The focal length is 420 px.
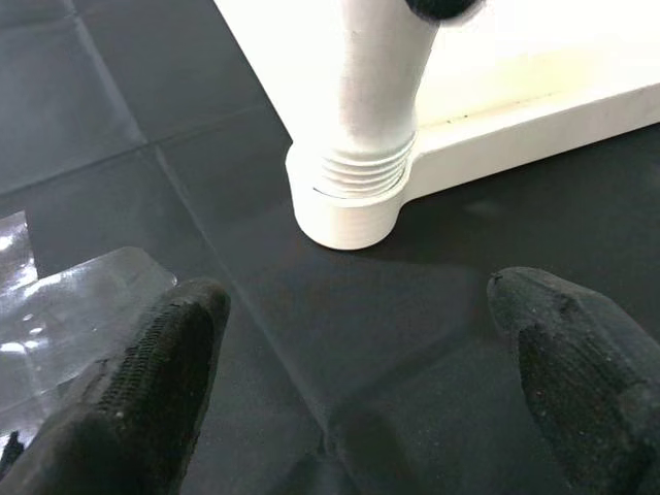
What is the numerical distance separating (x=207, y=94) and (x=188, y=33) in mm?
78

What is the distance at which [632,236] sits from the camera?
220mm

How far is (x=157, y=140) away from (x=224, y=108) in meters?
0.046

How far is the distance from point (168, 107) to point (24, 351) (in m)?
0.161

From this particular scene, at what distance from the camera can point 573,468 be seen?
0.071 metres

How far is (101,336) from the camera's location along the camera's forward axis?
17.7cm

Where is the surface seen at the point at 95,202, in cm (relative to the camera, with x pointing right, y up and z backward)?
(-12.5, 2.3, -21.9)

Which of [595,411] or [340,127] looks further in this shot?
[340,127]

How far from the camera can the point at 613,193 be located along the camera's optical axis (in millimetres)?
236

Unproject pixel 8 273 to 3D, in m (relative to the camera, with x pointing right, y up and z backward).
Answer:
(-0.149, -0.012, -0.192)

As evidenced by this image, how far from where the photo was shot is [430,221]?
22.0 centimetres

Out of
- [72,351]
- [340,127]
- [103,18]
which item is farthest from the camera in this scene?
[103,18]

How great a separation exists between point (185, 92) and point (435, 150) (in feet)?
0.556

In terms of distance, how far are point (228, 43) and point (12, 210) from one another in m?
0.182

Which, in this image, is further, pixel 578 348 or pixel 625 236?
pixel 625 236

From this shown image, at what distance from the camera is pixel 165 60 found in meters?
0.293

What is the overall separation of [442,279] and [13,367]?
0.612 feet

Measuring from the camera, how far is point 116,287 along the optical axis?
0.191m

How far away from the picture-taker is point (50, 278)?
7.53 inches

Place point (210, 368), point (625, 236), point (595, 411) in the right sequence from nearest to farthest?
1. point (595, 411)
2. point (210, 368)
3. point (625, 236)

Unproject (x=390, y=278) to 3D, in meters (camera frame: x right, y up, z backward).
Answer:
(0.027, -0.015, -0.200)

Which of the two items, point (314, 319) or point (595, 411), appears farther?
point (314, 319)

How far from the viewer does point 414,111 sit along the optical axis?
0.149 meters
